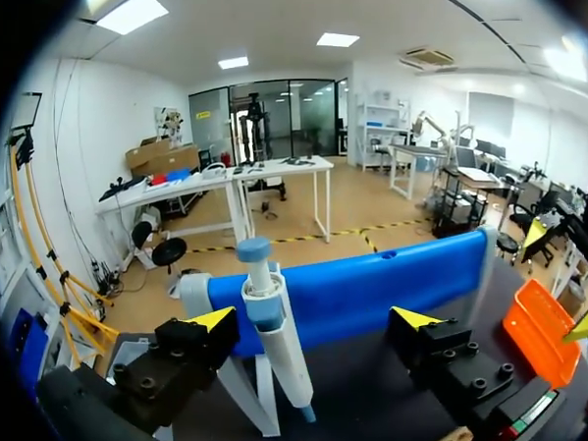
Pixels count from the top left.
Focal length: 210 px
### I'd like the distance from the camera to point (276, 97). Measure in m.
4.84 metres

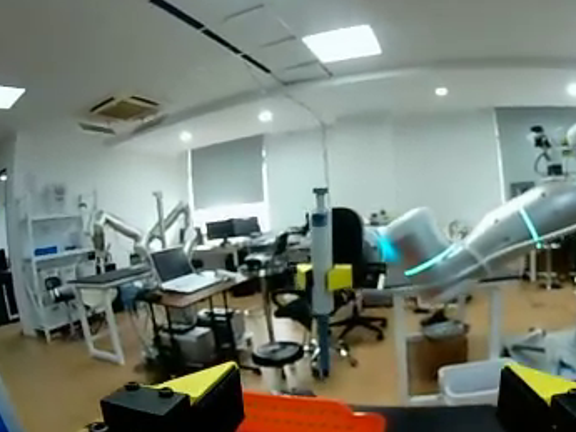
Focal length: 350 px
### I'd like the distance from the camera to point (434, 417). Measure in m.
0.51 metres

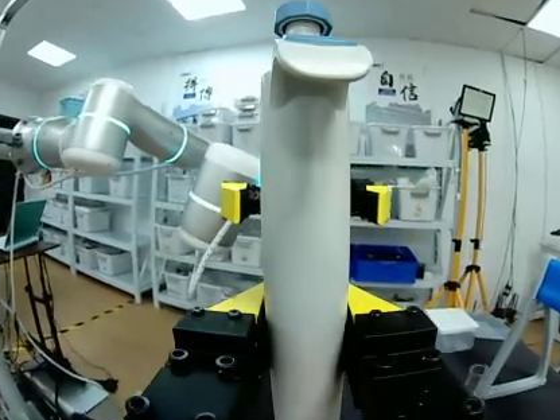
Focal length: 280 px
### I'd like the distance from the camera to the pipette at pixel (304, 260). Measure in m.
0.09 metres

